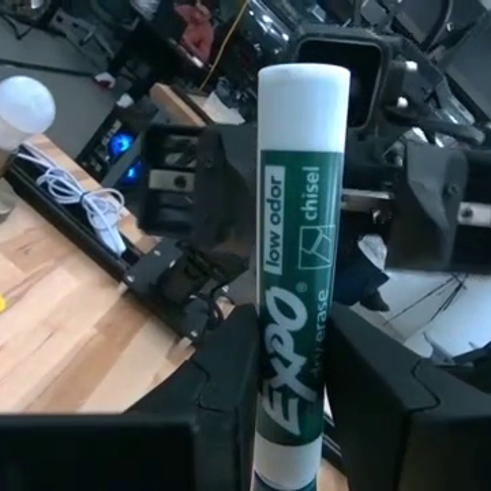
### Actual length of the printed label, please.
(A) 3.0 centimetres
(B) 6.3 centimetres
(B)

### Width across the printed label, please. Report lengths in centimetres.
1.5 centimetres

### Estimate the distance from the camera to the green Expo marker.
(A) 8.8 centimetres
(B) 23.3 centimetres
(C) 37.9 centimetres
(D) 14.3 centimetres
(A)

